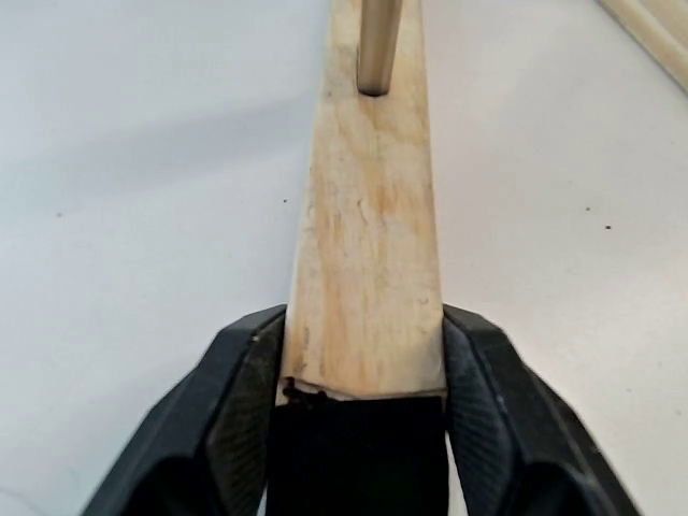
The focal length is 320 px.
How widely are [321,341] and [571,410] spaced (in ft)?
0.173

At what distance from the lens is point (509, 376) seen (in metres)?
0.061

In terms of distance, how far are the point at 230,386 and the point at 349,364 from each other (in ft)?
0.094

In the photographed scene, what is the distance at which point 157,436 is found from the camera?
0.056 meters

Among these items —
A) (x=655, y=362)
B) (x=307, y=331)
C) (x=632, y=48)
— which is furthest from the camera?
(x=632, y=48)

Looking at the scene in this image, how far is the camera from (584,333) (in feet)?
0.355

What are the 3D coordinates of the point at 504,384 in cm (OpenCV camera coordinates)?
(2.8, 1.9, 6.0)

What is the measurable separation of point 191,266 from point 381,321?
0.227ft

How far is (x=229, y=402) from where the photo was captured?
5.9cm

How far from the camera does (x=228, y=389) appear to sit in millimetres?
60

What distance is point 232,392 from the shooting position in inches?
2.38

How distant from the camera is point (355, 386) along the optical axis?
7.7cm

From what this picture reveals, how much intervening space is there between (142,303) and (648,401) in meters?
0.163

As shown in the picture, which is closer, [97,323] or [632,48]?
[97,323]

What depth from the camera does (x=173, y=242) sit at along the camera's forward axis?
0.113 metres

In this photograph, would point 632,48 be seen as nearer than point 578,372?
No

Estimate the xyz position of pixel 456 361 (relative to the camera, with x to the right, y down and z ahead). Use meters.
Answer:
(0.023, 0.018, 0.074)

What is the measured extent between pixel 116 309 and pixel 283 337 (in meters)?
0.061

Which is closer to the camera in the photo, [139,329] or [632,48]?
[139,329]

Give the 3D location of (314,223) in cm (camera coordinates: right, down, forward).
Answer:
(-1.2, -1.8, 9.4)

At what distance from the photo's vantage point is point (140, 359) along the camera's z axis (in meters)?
0.099

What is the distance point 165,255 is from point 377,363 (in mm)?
82

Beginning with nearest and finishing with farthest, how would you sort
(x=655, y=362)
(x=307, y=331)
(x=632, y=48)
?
(x=307, y=331) < (x=655, y=362) < (x=632, y=48)
